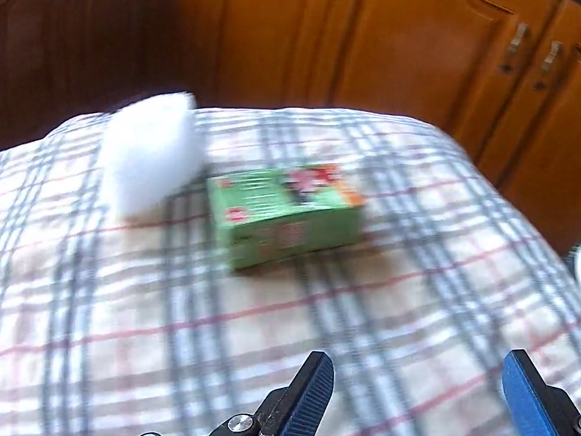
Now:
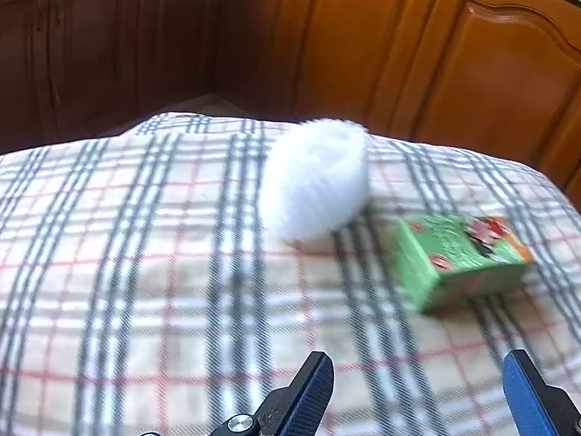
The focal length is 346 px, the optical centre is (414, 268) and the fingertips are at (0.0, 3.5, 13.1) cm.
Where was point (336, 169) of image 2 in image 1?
[156, 140]
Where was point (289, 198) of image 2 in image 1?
[116, 174]
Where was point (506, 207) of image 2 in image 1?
[366, 157]
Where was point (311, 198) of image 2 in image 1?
[132, 171]
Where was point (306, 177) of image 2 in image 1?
[128, 152]
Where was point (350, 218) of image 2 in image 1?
[180, 186]
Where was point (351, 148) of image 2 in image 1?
[172, 117]
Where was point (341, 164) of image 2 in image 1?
[161, 134]
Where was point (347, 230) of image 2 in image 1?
[181, 199]
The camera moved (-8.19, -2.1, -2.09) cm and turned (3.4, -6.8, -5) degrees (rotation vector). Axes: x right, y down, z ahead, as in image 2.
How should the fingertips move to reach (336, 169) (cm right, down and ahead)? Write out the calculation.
In image 1: (156, 140)
Lens distortion: too large to triangulate
Estimated depth: about 19.0 cm
Right of the camera: about -4.5 cm
Down from the camera: about -5.7 cm
Offset = (right, down, depth) - fingertips = (-4.5, -5.7, 19.0) - (0.0, 3.5, 13.1) = (-4.5, -9.2, 5.9) cm
Is that point where the fingertips would close? no
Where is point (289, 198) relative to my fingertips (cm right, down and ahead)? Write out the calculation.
In image 1: (116, 174)
Lens distortion: too large to triangulate
Estimated depth: about 18.2 cm
Right of the camera: about -7.0 cm
Down from the camera: about -3.9 cm
Offset = (right, down, depth) - fingertips = (-7.0, -3.9, 18.2) - (0.0, 3.5, 13.1) = (-7.0, -7.4, 5.1) cm
Is that point where the fingertips would close? no
